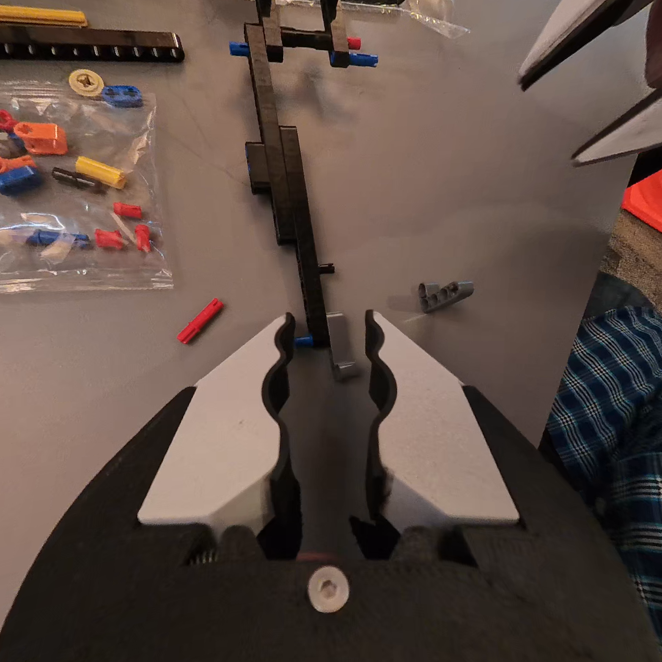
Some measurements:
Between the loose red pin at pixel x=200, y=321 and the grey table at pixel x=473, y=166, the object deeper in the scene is the grey table.
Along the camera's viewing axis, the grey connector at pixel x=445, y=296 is 165 millimeters out.
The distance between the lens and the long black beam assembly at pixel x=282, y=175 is 159 millimeters.
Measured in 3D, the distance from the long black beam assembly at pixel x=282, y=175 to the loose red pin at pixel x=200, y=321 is 75 millimeters.
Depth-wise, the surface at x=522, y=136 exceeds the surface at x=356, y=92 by 31 millimeters.
